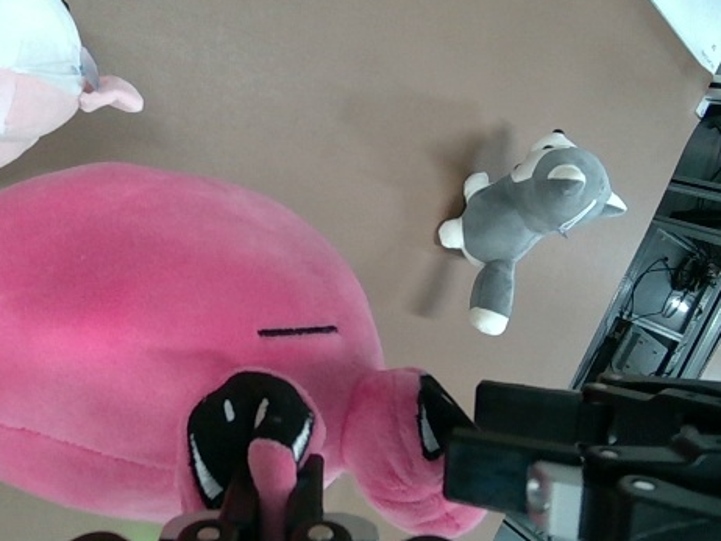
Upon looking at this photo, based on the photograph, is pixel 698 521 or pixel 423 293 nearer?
pixel 698 521

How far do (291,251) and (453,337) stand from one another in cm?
73.6

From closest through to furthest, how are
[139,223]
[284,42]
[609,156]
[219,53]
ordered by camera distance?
1. [139,223]
2. [219,53]
3. [284,42]
4. [609,156]

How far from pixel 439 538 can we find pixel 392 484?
0.240ft

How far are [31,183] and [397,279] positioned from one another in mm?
625

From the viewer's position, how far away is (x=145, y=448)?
7.20 inches

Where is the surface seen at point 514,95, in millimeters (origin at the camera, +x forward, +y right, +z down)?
(832, 205, -234)

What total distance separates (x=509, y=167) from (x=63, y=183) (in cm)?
74.7

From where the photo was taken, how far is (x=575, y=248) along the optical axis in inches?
41.63

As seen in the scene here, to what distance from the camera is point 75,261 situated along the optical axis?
194 mm

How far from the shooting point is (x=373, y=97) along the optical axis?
687 mm

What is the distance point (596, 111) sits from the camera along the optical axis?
0.962 m

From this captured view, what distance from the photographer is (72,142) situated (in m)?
0.503

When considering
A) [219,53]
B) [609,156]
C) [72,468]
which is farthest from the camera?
[609,156]

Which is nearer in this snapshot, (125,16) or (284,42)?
(125,16)

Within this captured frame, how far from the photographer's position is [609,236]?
111.4cm

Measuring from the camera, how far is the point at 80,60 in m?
0.356

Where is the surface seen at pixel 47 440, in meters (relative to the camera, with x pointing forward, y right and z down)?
(0.179, -0.097, 0.053)

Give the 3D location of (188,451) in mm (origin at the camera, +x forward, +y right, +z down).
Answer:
(151, -44, 46)

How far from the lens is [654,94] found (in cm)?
104.7

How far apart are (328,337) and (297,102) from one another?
469mm

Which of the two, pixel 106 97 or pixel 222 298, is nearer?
pixel 222 298

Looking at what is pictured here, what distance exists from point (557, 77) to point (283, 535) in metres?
0.867
